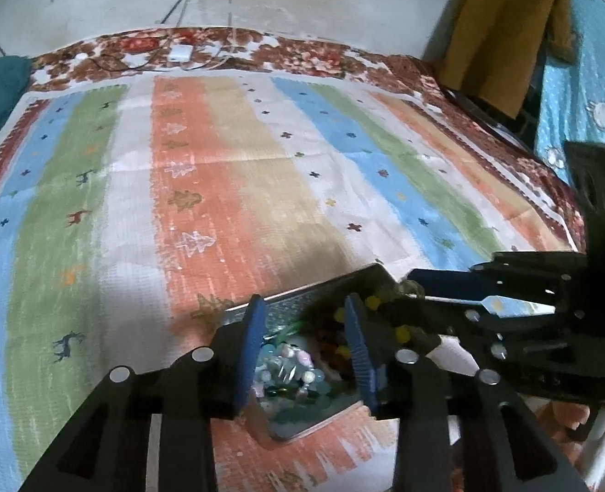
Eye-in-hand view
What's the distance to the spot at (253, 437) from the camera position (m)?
0.172 m.

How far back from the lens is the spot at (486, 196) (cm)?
54.7 cm.

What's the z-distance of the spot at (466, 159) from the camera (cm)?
67.3 cm.

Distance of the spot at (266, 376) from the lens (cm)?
20.0 cm.

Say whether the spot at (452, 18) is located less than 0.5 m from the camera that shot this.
No.

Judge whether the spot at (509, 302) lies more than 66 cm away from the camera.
No.

